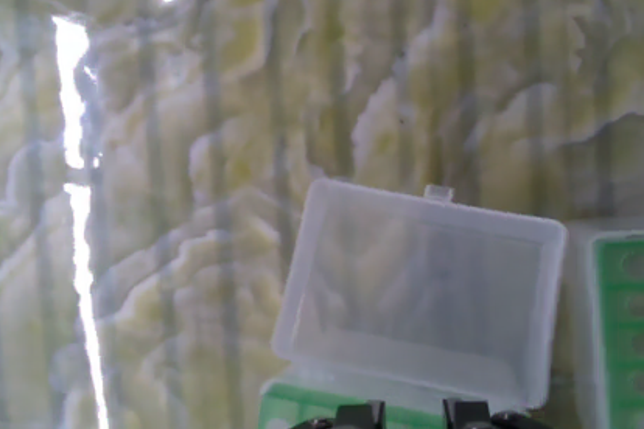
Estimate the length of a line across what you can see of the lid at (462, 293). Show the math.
Real size ~ 16.5 cm
Edges: (293, 259), (554, 312)
Size in the image = sqrt((554 - 293)**2 + (312 - 259)**2) = 266 px
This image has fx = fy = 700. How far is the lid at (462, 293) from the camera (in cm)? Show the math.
Depth = focal length * real size / size in the image = 700 * 16.5 / 266 = 43.4 cm
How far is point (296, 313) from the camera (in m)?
0.443
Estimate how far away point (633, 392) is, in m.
0.299
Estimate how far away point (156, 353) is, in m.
0.453
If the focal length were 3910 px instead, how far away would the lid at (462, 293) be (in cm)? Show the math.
Depth = focal length * real size / size in the image = 3910 * 16.5 / 266 = 242.5 cm
